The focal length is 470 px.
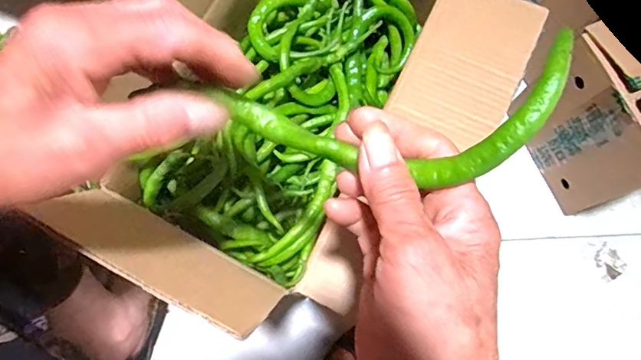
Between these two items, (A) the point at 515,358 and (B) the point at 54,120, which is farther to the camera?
(A) the point at 515,358

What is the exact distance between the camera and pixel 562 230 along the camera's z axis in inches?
29.17

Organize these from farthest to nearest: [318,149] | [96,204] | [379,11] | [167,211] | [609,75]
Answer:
1. [609,75]
2. [379,11]
3. [167,211]
4. [96,204]
5. [318,149]

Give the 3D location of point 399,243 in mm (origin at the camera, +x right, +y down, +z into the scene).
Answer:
(32, 26, 189)

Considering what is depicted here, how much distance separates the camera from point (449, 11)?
457 millimetres

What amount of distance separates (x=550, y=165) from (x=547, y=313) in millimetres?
227

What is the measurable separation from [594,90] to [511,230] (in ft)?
0.794

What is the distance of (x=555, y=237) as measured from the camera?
2.423 ft

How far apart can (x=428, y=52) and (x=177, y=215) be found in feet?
0.916

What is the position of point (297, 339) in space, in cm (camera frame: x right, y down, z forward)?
(-3.4, 23.1, 67.9)

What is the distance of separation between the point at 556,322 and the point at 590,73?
14.61 inches

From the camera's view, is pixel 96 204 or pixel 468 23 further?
pixel 468 23

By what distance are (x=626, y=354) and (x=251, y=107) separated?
0.747 metres

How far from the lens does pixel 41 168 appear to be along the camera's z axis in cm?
18.6

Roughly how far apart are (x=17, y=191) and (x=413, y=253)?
15.9cm

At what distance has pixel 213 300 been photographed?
0.316 m

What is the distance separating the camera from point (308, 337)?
67.8 cm

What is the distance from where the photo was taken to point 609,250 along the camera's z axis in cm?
73.7

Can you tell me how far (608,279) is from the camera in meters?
0.728

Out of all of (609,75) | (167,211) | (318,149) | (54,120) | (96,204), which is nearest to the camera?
(54,120)

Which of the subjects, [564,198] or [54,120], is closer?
[54,120]

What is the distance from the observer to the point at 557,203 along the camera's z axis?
0.748 meters

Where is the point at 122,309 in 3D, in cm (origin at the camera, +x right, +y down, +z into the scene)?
(-24.6, 16.1, 58.5)
